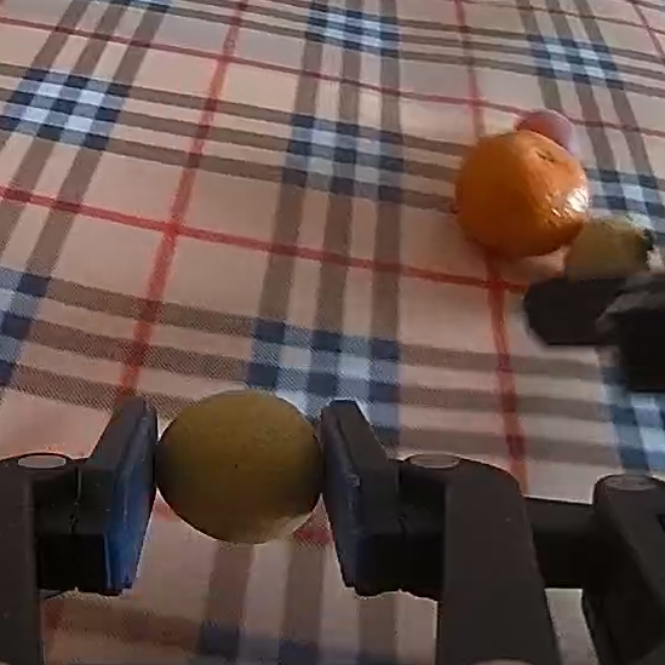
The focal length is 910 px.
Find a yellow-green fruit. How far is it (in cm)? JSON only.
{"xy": [240, 464], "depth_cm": 13.3}
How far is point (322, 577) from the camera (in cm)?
17.5
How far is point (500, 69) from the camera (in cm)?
36.7
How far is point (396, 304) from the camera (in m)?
0.259
